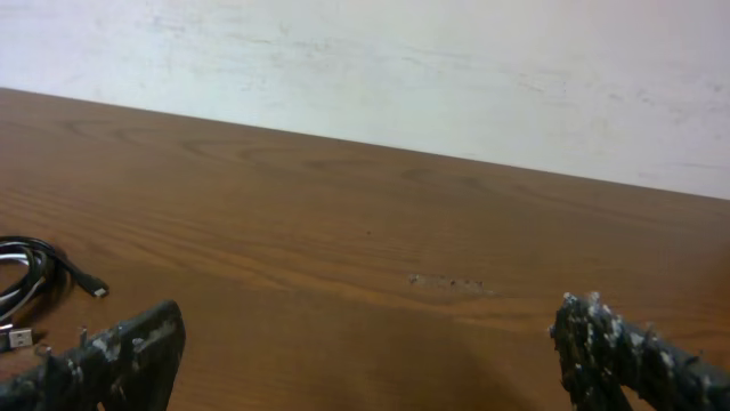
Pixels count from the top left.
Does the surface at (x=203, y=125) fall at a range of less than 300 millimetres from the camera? no
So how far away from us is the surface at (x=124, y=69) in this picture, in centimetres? 60.7 centimetres
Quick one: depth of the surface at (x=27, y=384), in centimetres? 6.2 centimetres
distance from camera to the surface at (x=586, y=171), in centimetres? 58.5 centimetres
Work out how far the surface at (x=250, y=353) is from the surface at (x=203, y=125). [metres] 0.452 metres
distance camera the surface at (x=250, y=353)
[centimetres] 26.8 centimetres
